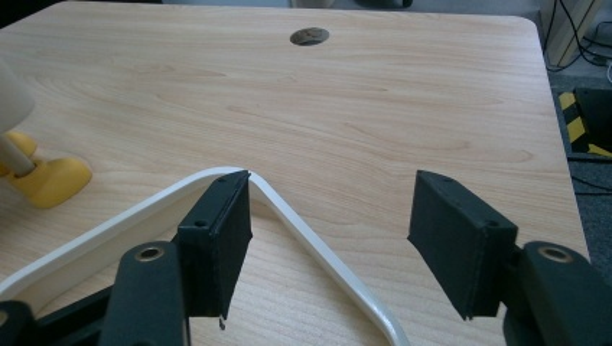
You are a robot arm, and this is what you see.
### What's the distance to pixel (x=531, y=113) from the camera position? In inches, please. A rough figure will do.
About 10 in

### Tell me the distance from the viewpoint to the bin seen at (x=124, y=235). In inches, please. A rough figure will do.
About 8 in

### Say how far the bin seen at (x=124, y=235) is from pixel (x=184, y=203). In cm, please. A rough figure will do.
About 4 cm

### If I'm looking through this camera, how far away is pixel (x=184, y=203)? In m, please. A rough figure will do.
About 0.21 m

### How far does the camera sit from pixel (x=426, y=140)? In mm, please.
About 247 mm

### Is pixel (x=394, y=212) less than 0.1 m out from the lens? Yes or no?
No

